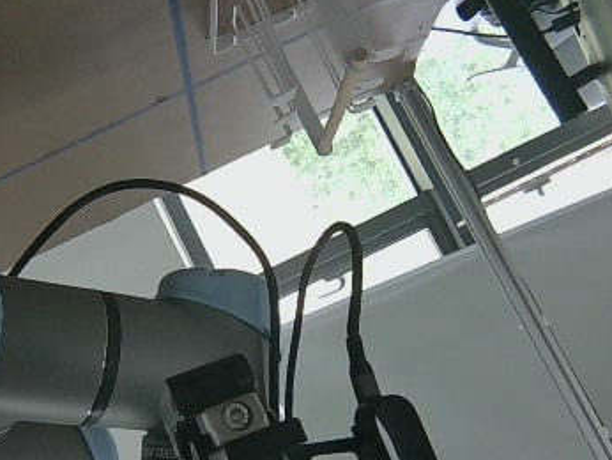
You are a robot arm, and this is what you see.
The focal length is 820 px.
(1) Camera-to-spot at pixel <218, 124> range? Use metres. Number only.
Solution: 1.251
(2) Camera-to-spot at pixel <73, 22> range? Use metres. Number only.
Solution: 0.776
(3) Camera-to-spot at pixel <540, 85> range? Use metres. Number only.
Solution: 1.245
